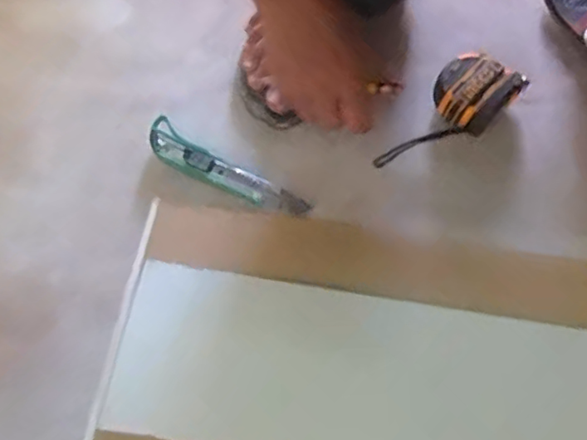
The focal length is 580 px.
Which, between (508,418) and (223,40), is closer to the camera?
(508,418)

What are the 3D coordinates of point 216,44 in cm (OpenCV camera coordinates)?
(-8.1, -18.7, 61.3)

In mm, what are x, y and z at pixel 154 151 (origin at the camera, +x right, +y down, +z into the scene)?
(-129, -65, 550)

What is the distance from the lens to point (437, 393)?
477 millimetres

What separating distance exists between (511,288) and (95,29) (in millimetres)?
482

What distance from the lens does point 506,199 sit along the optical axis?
1.731ft

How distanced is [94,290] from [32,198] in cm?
11.8

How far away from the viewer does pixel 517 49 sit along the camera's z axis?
61.2cm

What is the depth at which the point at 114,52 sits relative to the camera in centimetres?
60.3

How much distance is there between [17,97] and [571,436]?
0.583 meters

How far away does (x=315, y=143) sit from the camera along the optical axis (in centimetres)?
56.9

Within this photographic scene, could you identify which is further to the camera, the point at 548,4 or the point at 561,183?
the point at 548,4

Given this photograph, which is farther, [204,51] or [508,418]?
[204,51]

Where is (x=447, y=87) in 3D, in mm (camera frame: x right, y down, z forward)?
(147, -126, 538)

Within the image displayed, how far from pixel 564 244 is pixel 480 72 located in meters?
0.177

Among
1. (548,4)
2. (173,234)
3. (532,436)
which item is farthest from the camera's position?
(548,4)

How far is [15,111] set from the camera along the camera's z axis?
58.1 cm

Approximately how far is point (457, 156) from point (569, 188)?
10.6 cm

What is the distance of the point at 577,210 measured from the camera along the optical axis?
514 millimetres

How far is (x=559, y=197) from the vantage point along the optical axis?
52.0 cm

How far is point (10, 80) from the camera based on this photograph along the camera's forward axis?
0.595 meters

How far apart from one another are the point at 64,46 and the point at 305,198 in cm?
29.9

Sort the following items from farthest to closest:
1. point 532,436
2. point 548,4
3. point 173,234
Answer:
point 548,4
point 173,234
point 532,436
